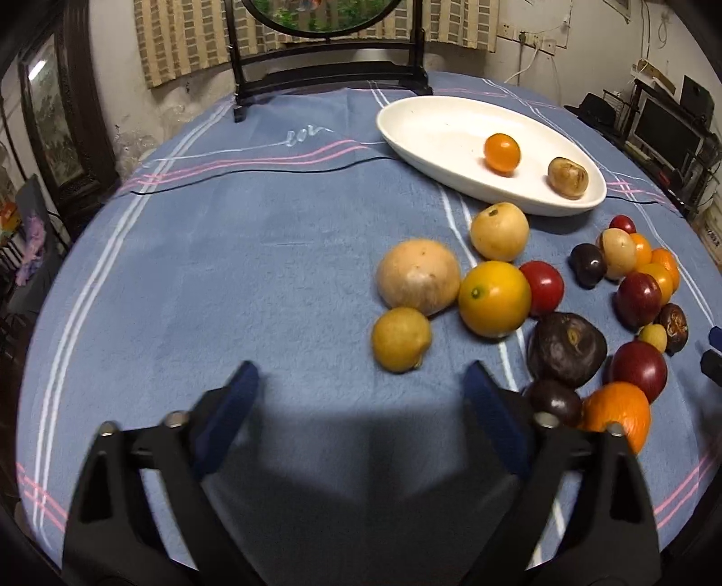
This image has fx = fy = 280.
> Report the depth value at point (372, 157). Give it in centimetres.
22.9 centimetres
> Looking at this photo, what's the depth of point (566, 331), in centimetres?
11.0 centimetres
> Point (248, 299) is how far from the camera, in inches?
6.0 inches
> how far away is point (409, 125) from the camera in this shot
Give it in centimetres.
27.6 centimetres
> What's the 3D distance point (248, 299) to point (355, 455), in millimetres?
102 millimetres
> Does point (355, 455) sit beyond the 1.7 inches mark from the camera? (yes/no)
Yes
